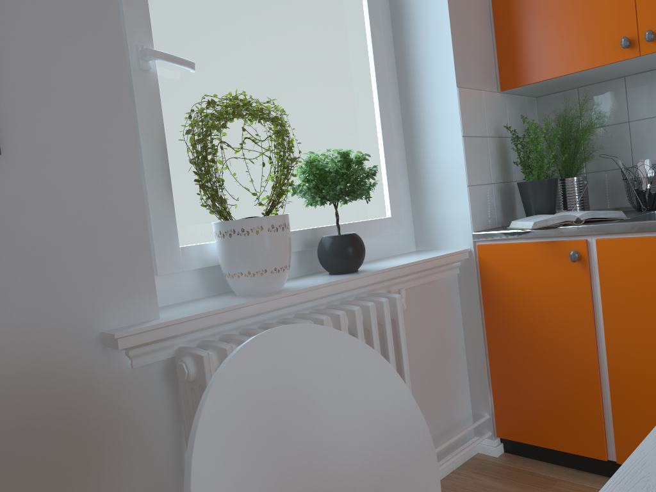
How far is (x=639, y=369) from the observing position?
1.79 metres

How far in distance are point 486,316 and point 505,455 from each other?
540mm

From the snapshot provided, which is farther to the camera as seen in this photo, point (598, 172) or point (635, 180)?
point (598, 172)

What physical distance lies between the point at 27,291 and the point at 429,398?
4.71 feet

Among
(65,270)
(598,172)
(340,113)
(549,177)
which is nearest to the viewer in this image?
(65,270)

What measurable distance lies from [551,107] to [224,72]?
1585 mm

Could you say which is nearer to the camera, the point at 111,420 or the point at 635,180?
the point at 111,420

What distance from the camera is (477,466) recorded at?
2110 millimetres

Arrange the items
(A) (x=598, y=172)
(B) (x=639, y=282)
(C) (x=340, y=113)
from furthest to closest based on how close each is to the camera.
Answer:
(A) (x=598, y=172), (C) (x=340, y=113), (B) (x=639, y=282)

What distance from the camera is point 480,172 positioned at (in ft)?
7.25

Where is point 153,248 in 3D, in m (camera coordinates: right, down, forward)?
(-0.42, 0.02, 1.51)

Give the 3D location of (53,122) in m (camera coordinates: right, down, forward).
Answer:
(-0.54, -0.24, 1.19)

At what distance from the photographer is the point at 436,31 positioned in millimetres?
2163

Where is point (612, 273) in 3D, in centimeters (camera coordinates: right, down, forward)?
(96, 11, 181)

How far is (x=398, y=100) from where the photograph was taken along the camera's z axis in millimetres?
2314

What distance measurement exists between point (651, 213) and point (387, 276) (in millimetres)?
1098

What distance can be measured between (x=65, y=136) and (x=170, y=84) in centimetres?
45

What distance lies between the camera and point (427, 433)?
2.71 feet

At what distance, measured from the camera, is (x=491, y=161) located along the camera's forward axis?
2.27 metres

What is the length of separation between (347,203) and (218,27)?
0.67 meters

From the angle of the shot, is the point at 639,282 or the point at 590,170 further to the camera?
the point at 590,170

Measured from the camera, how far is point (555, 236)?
6.33 feet

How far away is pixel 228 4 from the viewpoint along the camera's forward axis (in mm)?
1727
